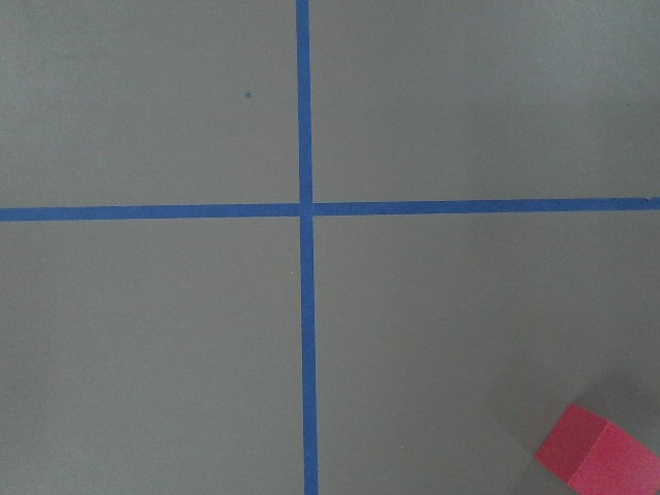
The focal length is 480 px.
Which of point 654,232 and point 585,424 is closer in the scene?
point 585,424

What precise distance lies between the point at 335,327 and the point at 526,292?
0.487ft

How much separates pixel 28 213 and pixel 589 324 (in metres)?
0.433

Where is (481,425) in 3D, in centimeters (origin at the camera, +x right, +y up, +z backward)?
(11.3, -13.1, -35.7)

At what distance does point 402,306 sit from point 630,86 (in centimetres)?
25.5

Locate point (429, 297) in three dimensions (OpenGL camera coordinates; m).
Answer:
(0.076, -0.036, -0.364)

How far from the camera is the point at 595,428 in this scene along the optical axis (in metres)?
0.320

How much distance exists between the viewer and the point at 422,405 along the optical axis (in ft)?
1.173

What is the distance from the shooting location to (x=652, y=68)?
38.2 cm

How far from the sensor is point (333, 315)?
0.361 metres

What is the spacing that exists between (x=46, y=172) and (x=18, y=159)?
2.5 cm

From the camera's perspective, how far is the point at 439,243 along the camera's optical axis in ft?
1.204

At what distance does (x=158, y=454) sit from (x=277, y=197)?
209mm

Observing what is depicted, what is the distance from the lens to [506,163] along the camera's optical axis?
0.373 m

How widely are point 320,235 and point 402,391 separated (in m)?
0.132

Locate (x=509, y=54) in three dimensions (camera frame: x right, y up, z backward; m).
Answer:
(0.143, 0.155, -0.380)

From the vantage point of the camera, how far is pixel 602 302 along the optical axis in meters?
0.367

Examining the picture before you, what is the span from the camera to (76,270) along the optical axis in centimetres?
35.8

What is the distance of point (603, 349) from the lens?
364mm

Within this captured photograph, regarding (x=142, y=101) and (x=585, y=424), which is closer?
(x=585, y=424)
